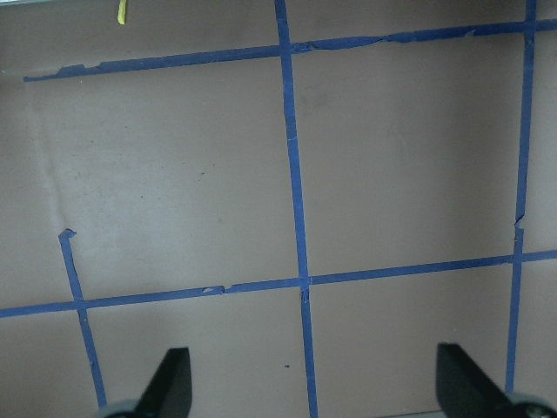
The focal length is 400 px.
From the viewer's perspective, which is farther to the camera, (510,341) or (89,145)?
(510,341)

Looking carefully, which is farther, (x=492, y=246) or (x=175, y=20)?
(x=492, y=246)

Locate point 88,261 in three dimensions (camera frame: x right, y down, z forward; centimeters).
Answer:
(-20.8, 5.7, 43.2)

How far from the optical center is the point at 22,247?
425mm

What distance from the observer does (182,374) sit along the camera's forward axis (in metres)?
0.134

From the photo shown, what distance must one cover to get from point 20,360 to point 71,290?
0.368 ft

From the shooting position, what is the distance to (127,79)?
386 mm

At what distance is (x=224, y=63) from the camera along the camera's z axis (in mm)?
386

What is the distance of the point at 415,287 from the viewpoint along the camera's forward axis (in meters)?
0.457

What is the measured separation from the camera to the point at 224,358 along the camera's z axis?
0.470m

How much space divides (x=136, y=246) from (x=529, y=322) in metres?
0.462

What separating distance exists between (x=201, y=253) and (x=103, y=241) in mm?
104

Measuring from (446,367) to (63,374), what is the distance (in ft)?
1.554

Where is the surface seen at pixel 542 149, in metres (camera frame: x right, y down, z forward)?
(0.274, -0.062, 0.422)

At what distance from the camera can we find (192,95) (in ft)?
1.288

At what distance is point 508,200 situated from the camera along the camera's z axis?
43.5 cm

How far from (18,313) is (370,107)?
440 millimetres

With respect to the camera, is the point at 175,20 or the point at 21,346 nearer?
the point at 175,20

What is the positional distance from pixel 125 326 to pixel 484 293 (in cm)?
41.1

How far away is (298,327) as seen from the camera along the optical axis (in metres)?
0.463

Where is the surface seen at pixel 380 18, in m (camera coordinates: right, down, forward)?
(0.094, -0.180, 0.382)
